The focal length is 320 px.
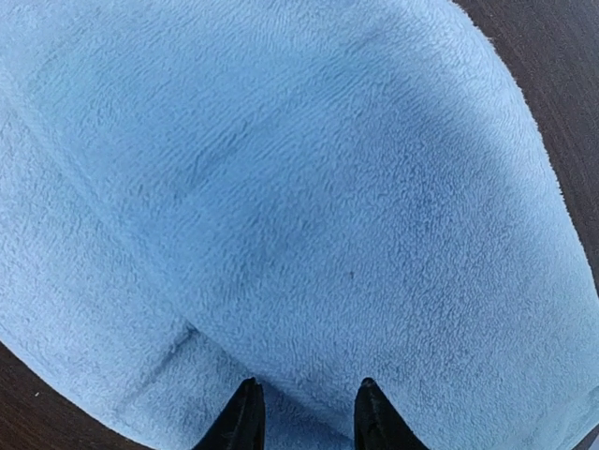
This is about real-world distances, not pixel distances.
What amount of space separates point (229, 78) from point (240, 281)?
0.06 m

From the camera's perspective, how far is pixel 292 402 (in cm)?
9.8

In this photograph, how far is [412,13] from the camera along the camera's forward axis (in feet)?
0.32

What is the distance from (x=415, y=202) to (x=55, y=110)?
4.76 inches

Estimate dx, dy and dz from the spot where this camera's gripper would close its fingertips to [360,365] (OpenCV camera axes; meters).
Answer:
(0.018, -0.005, 0.010)

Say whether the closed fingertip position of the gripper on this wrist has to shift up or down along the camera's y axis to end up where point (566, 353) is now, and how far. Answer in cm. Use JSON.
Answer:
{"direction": "down", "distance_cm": 2.7}

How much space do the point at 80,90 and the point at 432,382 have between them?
16.4 cm

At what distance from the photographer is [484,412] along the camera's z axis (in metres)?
0.12

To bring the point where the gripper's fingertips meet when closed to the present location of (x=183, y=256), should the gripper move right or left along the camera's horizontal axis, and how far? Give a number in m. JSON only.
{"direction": "left", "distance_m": 0.036}

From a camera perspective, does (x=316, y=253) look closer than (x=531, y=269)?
Yes

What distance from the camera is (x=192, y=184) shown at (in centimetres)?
8.6

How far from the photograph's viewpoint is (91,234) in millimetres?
80

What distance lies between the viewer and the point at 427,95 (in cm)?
10.1

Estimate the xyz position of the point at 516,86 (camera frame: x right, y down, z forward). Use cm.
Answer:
(10.1, -6.5, 11.8)

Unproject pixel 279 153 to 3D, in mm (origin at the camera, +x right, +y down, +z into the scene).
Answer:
(-7, -20, 91)

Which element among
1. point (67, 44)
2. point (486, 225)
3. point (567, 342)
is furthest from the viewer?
point (567, 342)

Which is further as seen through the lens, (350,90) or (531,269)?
(531,269)

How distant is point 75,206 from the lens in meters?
0.08

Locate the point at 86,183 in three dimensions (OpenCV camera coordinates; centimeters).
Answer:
(-6.4, -1.2, 7.8)

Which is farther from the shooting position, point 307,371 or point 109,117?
point 307,371

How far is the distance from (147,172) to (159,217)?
1.3 cm

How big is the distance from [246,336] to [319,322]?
0.02m

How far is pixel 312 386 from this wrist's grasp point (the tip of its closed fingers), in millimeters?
7

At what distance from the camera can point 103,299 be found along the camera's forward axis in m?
0.08

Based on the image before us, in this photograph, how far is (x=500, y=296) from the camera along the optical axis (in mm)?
116

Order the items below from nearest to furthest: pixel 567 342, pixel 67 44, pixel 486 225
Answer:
1. pixel 67 44
2. pixel 486 225
3. pixel 567 342

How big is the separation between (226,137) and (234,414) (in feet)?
0.25
